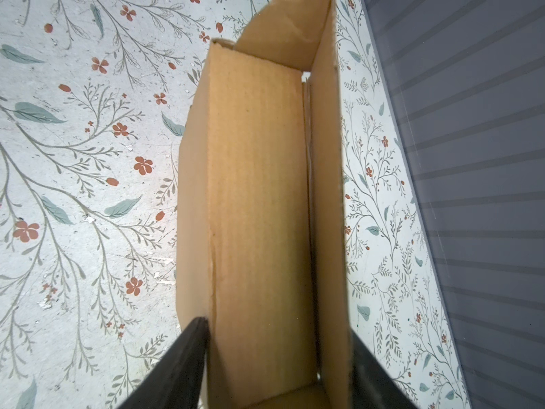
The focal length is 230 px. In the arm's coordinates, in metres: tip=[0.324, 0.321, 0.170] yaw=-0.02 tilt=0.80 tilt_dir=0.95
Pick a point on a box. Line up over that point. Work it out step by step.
Box: pixel (261, 277)
Where the gripper would land: (265, 330)
Offset right in the picture ≈ -0.002 m
Offset up in the picture ≈ 0.020 m
Picture right, in the arm's axes = (cos(yaw), sin(yaw)) = (cos(-0.02), sin(-0.02)) = (1.000, -0.020)
Picture up, in the arm's axes = (-sin(yaw), cos(yaw)) = (0.020, 1.000)
Move = offset right * picture right + offset up * picture up = -0.002 * (1.000, -0.020) + 0.020 * (0.020, 1.000) = (-0.002, 0.020) m
New position = tip + move = (0.324, 0.321) + (-0.002, 0.020) = (0.322, 0.341) m
Length of the move = sqrt((-0.002)^2 + 0.020^2) = 0.02010 m
Already lined up (within 0.02 m)? 0.02010 >= 0.02, so no
